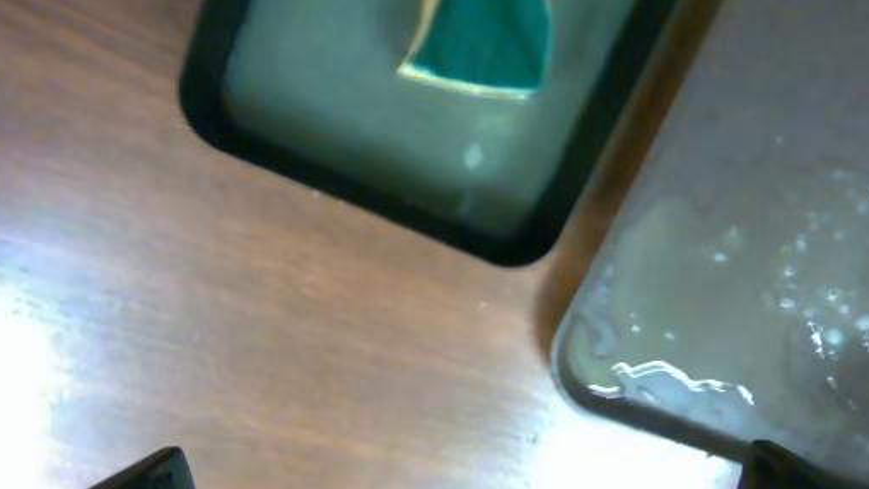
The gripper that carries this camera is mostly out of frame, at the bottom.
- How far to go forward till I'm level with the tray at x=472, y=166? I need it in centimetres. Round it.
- 22 cm forward.
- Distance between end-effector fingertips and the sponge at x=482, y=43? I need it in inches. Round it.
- 8 in, roughly.
